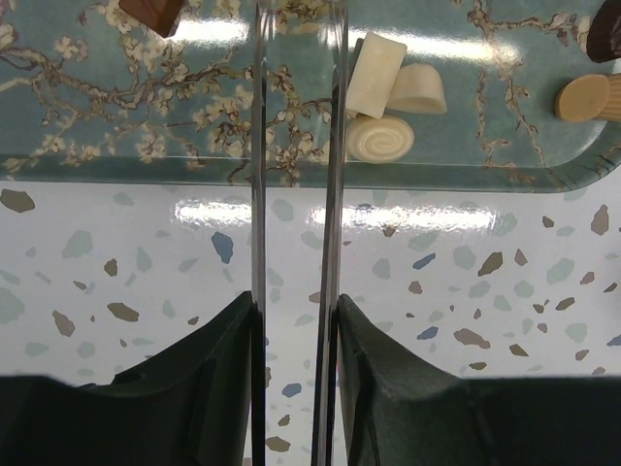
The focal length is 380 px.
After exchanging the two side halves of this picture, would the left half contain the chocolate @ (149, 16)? No.
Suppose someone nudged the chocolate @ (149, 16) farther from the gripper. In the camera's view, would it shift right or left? Left.
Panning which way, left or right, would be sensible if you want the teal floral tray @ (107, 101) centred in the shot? Left.
